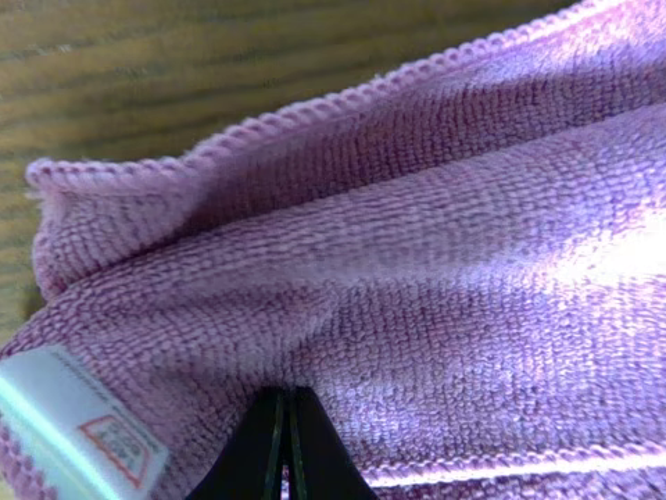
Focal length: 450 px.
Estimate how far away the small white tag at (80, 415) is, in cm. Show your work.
Actual size ≈ 1.7 cm
Edge pixels: (35, 462), (106, 390)
Size in the image = √((106 − 35)² + (462 − 390)²) = 101 px
Distance = focal length × actual size ÷ size in the image = 450 × 1.7 ÷ 101 = 7.6 cm
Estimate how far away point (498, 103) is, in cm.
9.0
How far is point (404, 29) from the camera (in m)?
0.089
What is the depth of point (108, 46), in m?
0.086
